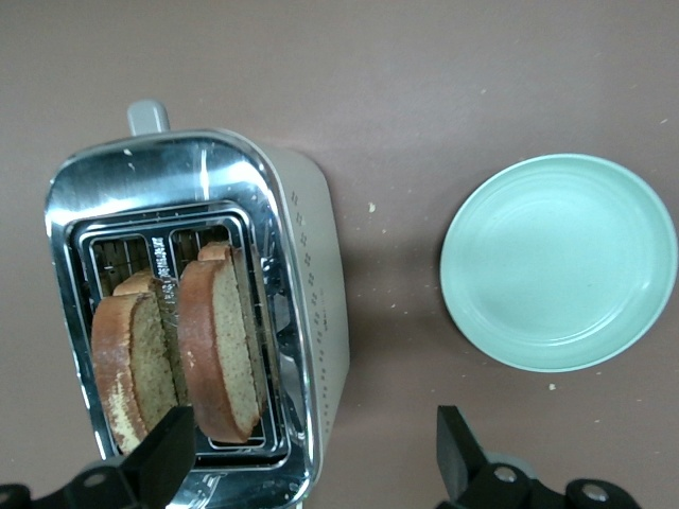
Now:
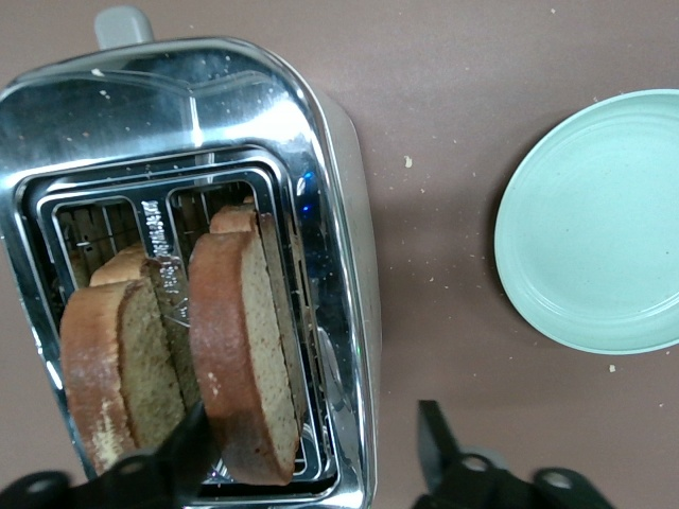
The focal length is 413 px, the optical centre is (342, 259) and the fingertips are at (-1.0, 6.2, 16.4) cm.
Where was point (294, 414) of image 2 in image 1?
[255, 397]
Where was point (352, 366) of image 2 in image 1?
[299, 360]
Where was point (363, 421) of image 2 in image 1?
[309, 406]
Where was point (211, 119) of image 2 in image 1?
[201, 183]
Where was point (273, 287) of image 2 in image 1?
[241, 301]
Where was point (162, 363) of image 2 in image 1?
[160, 354]
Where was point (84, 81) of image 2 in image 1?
[118, 156]
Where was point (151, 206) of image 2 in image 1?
[158, 241]
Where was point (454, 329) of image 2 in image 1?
[413, 349]
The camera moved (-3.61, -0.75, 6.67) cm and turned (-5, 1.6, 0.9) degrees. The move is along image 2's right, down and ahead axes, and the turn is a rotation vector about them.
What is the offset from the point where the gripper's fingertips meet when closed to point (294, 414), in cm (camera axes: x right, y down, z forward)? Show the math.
Same point in image 1: (255, 397)
Lens distortion: small
Without the rotation = (255, 397) rotated by (5, -1.6, -0.9) degrees = (247, 360)
Shift in y = 360 - 414 = -54 px
Pixels from centre = 360 - 259 = 101 px
Depth = (focal length * move down - pixels from centre * move ahead) / shift = (413 * (-0.75) - 101 * 6.67) / (-54) = (-309.75 - 673.67) / (-54) = -983.42 / (-54) = 18.2 cm
Right of the camera = (x - centre x) * depth / focal length = (294 - 342) * 18.2 / 413 = -2.1 cm
Down from the camera = (y - centre y) * depth / focal length = (414 - 259) * 18.2 / 413 = 6.8 cm
From the fingertips = (right, down, depth) - fingertips = (-2.1, 6.8, 18.2) - (-1.0, 6.2, 16.4) = (-1.1, 0.6, 1.8) cm
If I closed now, would that point be between the fingertips? no
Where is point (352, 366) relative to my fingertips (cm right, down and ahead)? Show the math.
Same point in image 1: (299, 360)
Lens distortion: small
Without the rotation = (299, 360) rotated by (5, -1.6, -0.9) degrees = (289, 324)
Shift in x = 289 - 352 = -63 px
Pixels from centre = 289 - 342 = -53 px
Depth = (focal length * move right - pixels from centre * move ahead) / shift = (413 * (-3.61) - (-53) * 6.67) / (-63) = (-1490.93 - (-353.51)) / (-63) = -1137.42 / (-63) = 18.1 cm
Right of the camera = (x - centre x) * depth / focal length = (352 - 342) * 18.1 / 413 = 0.4 cm
Down from the camera = (y - centre y) * depth / focal length = (366 - 259) * 18.1 / 413 = 4.7 cm
From the fingertips = (right, down, depth) - fingertips = (0.4, 4.7, 18.1) - (-1.0, 6.2, 16.4) = (1.4, -1.5, 1.7) cm
If I closed now, would that point be between the fingertips? no
